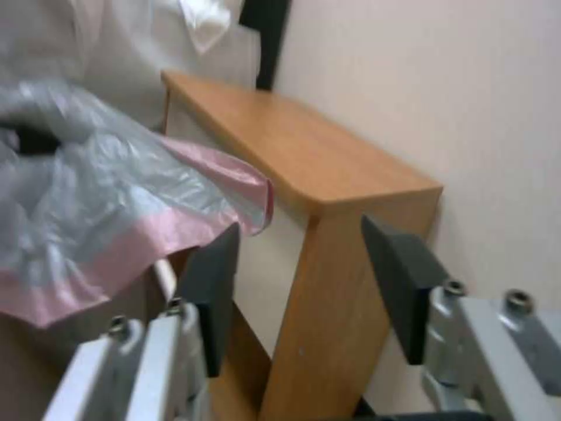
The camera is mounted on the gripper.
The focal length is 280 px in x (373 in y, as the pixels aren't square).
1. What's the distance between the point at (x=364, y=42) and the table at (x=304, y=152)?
Roughly 31.8cm in a straight line.
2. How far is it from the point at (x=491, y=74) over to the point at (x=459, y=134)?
7.6cm or so.
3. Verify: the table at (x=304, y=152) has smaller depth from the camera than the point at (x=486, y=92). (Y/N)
Y
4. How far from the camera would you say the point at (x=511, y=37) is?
Roughly 40.9cm from the viewpoint.
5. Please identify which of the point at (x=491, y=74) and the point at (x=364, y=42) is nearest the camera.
The point at (x=491, y=74) is in front.
